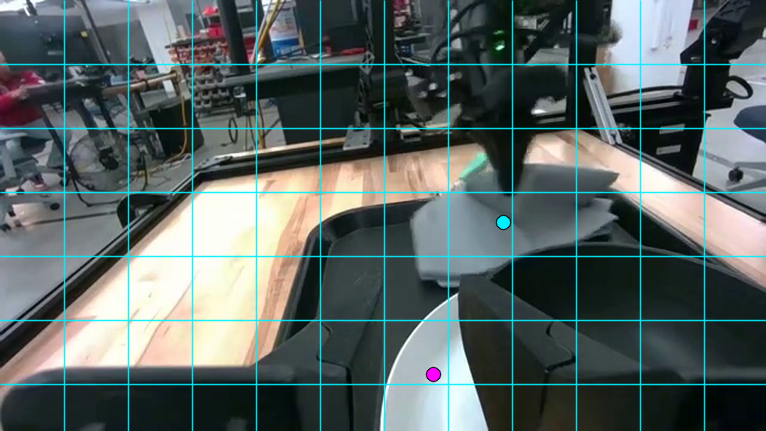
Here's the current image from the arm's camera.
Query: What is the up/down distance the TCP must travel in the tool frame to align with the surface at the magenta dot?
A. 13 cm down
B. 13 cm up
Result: A
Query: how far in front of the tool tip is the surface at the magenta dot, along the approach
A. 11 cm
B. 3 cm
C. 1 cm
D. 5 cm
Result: A
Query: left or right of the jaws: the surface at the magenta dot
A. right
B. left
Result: A
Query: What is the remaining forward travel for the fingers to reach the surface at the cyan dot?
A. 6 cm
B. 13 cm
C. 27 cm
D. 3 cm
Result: C
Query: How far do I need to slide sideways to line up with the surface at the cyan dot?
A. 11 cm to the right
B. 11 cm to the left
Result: A
